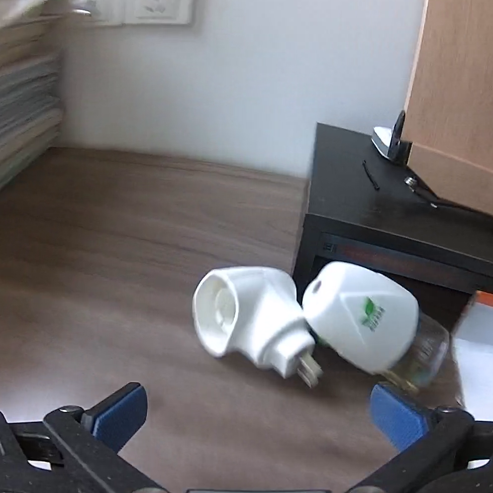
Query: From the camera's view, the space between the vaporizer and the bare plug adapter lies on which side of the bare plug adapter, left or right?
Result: right
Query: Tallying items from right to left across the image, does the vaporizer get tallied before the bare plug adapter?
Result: yes
